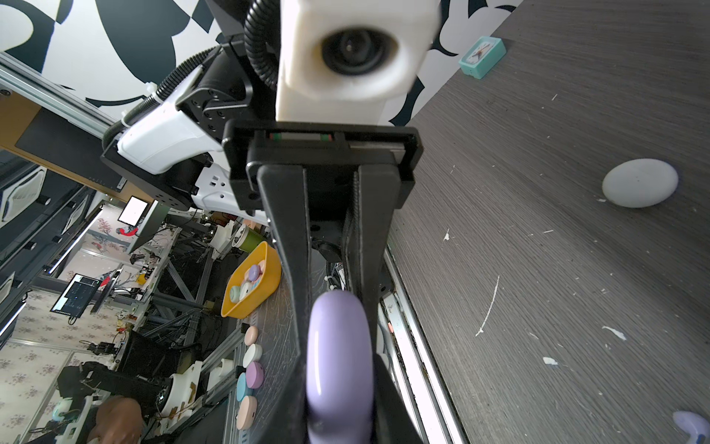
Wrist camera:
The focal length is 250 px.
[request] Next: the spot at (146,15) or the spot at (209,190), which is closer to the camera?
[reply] The spot at (209,190).
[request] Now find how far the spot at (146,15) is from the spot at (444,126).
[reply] Roughly 60.6 centimetres.
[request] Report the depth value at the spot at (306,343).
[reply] Roughly 10.0 centimetres.
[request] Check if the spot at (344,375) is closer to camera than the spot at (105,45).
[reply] Yes.
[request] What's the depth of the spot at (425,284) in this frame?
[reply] Roughly 39.4 centimetres.
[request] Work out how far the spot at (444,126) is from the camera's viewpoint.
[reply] Roughly 51.2 centimetres.
